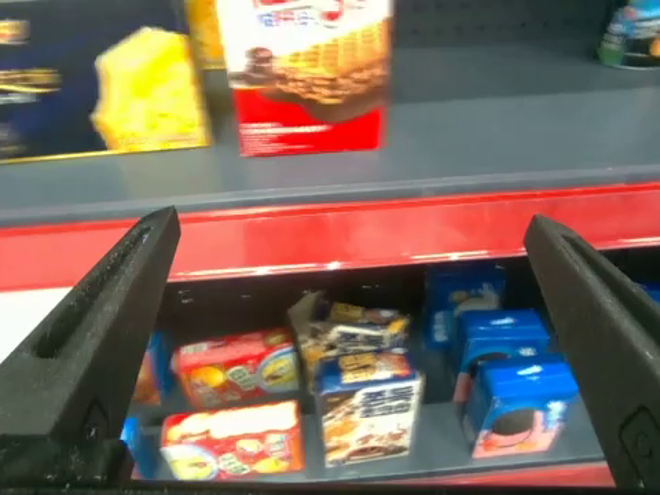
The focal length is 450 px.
In this image, the depth of the point at (125,374) is roughly 3.6 inches.
The z-distance from the camera to the point at (17,252) is 10.3 inches.
The distance separating the point at (642,69) and the point at (125,374) is roughly 20.6 inches.
Between the point at (249,189) and the point at (17,252), the distance is 5.6 inches.
Looking through the camera, the point at (249,189) is about 11.1 inches away.
The image puts the point at (439,414) at a depth of 22.9 inches.
The distance from the camera to the point at (642,69) is 17.3 inches.
